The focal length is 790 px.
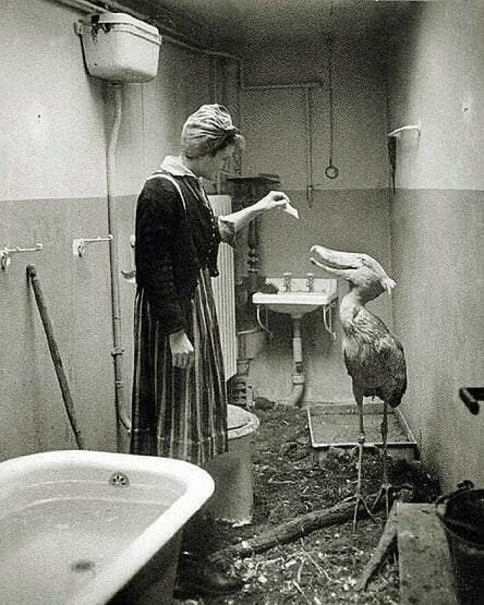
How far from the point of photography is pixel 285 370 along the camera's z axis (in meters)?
2.10

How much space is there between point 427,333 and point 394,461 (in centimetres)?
35

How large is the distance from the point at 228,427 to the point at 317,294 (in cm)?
42

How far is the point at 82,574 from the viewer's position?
1648mm

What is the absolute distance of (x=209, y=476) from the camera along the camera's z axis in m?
1.72

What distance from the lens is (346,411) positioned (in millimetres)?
2131

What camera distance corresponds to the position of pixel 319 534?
2002 millimetres

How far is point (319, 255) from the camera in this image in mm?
2012

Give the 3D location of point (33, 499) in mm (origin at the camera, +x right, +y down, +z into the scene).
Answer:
(-477, 451, 1798)

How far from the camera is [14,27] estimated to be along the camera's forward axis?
173 cm

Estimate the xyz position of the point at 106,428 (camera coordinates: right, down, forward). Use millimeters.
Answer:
(-340, 317, 1979)

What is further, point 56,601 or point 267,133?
point 267,133

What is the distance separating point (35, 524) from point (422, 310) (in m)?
1.10

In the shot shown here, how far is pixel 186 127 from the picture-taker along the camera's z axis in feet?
6.09

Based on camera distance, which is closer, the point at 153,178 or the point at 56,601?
the point at 56,601

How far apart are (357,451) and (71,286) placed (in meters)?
0.87

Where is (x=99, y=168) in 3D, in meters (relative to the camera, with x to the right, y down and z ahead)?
(-0.35, -0.33, 1.94)

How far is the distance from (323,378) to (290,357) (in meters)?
0.11

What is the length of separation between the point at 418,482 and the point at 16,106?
138cm

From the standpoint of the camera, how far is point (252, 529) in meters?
2.01
